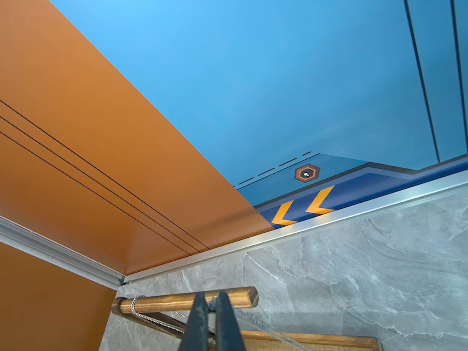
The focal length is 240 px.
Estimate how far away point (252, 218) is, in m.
0.56
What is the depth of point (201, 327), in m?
0.07
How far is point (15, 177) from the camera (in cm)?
53.5
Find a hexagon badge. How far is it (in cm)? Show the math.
Pixel: (308, 172)
Edges: (295, 177), (319, 169)
Size in the image = sqrt((319 - 295)**2 + (177 - 169)**2) = 25 px
Real size ~ 4.5 cm
Depth = focal length * real size / size in the image = 240 * 4.5 / 25 = 43.2 cm
